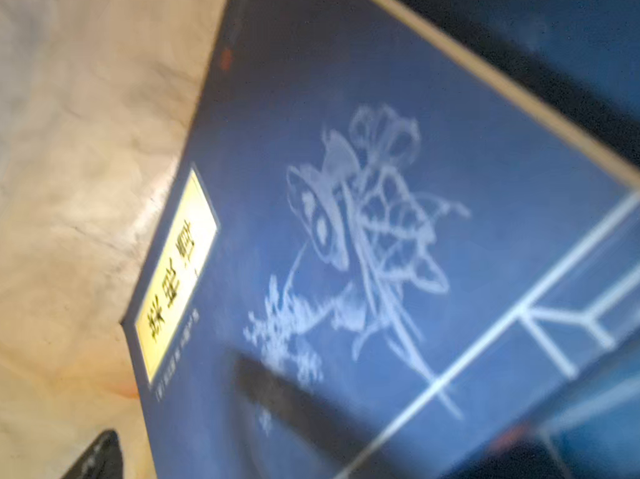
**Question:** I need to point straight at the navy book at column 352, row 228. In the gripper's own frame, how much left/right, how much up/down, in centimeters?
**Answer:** Right: 1.8 centimeters, then up: 4.6 centimeters.

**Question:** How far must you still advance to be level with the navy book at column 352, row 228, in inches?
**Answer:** About 0.6 inches.

